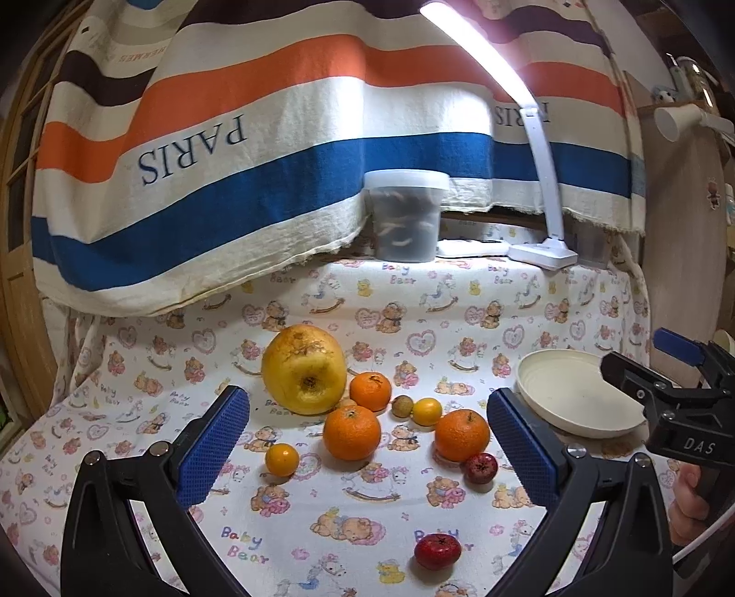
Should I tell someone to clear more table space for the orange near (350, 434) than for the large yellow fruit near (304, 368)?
no
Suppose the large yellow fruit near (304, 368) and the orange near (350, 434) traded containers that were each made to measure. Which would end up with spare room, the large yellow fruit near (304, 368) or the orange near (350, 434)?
the orange
